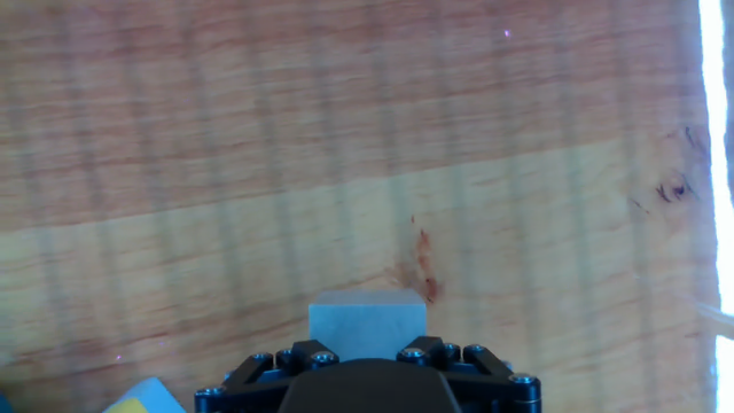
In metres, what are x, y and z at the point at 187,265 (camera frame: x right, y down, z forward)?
(-0.126, 0.035, 0.355)

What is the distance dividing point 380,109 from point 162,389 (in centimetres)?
24.2

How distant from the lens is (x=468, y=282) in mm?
361

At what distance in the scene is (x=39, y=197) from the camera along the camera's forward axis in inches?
13.65

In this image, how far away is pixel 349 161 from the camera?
350mm

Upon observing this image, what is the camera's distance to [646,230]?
1.184 ft

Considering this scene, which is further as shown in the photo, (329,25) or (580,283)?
(580,283)

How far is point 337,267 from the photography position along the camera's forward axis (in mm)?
358

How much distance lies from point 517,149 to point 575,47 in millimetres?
76

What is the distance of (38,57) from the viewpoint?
337 mm

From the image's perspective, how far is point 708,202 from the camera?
36.0 centimetres

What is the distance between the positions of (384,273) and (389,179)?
0.065 m

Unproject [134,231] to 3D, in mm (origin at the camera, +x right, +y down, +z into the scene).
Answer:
(-160, 12, 351)

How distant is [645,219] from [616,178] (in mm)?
36

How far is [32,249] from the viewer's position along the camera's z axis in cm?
35.0

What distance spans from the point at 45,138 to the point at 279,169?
155 millimetres

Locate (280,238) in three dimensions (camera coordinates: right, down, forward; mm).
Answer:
(-63, 16, 355)

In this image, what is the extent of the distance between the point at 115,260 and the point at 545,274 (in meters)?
0.295

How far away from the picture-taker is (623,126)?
1.156 feet
